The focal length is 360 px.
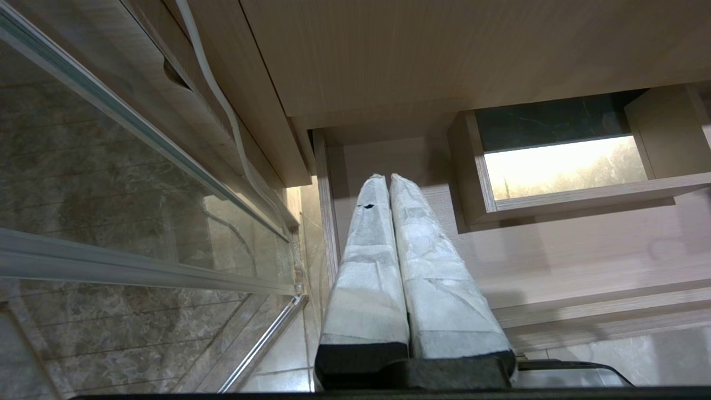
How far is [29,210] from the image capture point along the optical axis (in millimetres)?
194

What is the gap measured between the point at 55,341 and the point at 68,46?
35.73 inches

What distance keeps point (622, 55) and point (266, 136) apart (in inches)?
19.46

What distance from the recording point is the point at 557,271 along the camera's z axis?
26.65 inches

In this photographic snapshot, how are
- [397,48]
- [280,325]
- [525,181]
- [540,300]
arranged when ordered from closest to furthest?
[397,48], [540,300], [525,181], [280,325]

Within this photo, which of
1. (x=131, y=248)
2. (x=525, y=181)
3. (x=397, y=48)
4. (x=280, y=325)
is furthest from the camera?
(x=280, y=325)

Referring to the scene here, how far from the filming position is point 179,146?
365 millimetres

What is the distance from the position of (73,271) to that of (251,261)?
0.358 m

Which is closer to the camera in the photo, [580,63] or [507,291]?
[580,63]

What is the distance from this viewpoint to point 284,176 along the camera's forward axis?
70.1 centimetres

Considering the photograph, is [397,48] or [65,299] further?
[65,299]

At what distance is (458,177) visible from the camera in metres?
0.702

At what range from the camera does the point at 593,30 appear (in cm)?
39.6

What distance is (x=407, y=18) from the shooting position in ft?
1.123

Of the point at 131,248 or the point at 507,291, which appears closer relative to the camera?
the point at 131,248

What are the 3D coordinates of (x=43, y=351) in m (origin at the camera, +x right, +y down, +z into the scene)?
(-0.719, 0.327, 0.850)

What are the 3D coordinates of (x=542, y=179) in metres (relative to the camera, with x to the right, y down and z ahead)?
(0.405, -0.067, 0.755)

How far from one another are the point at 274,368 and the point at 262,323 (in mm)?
111

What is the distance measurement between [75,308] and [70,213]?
0.847 meters

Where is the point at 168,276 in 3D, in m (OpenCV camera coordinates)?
(-0.161, 0.057, 0.317)

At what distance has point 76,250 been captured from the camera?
0.212 m

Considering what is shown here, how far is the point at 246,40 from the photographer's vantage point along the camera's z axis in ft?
1.137

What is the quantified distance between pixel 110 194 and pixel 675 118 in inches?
35.03
